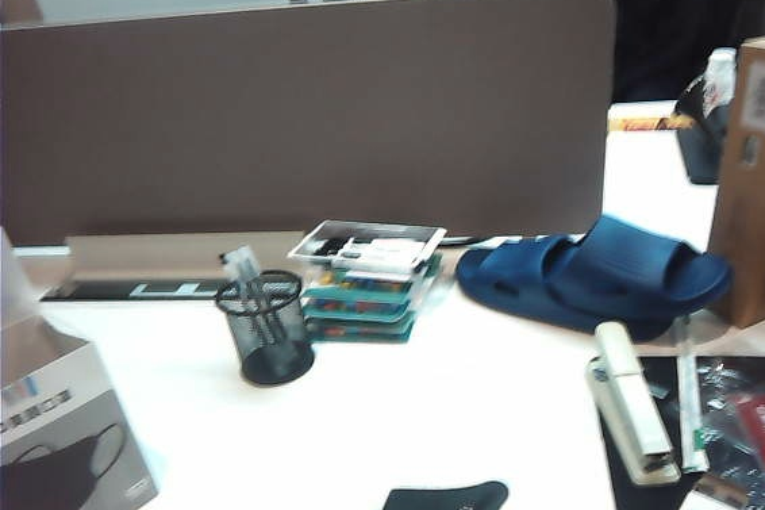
the stapler near [614, 374] / the pen holder near [262, 310] larger - The stapler
the pen holder near [262, 310] - width - 7 centimetres
farther one between the stapler near [614, 374] and the mask box near [73, 470] - The stapler
